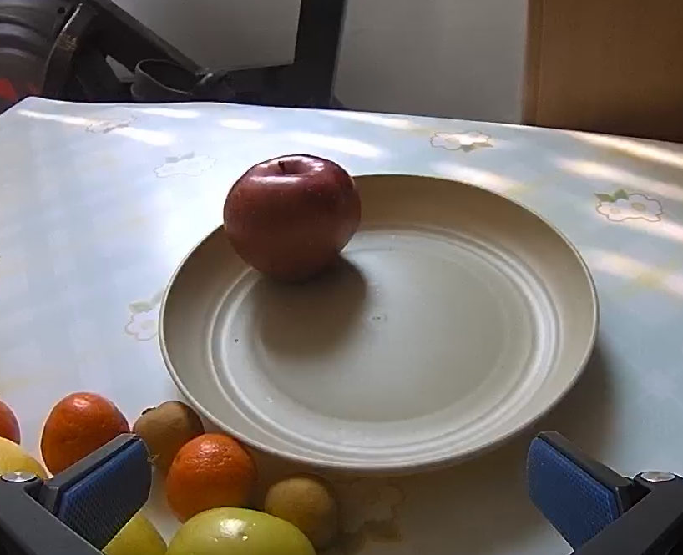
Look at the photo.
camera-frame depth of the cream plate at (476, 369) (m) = 0.267
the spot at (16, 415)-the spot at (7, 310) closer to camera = spot at (16, 415)
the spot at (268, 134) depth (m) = 0.479
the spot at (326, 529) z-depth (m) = 0.203
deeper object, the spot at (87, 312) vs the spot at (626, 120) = spot at (626, 120)
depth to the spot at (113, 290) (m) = 0.339
